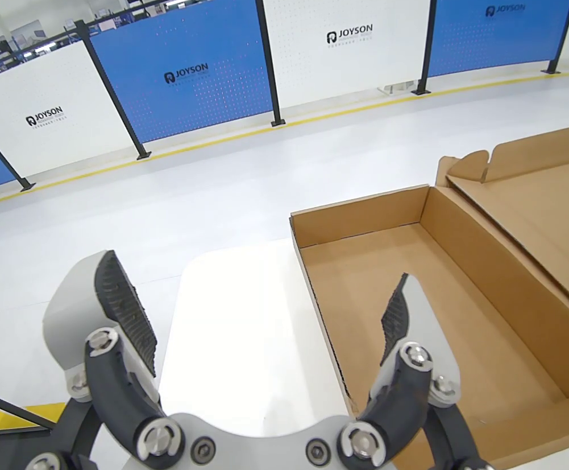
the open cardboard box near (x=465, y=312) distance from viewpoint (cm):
33.0
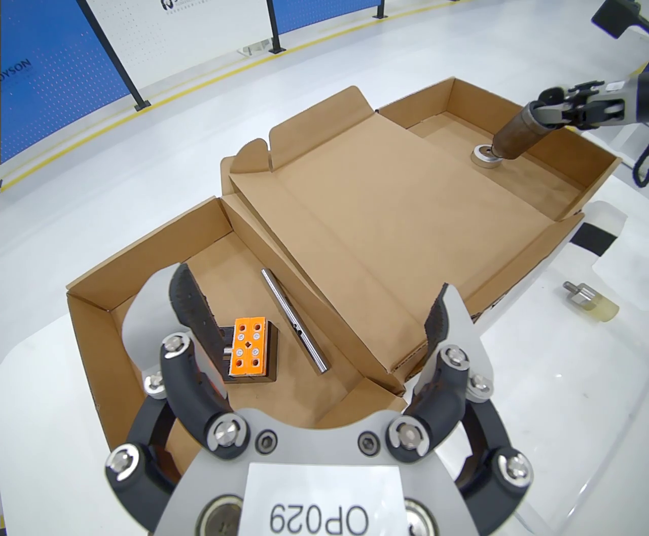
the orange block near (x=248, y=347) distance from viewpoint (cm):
23.7
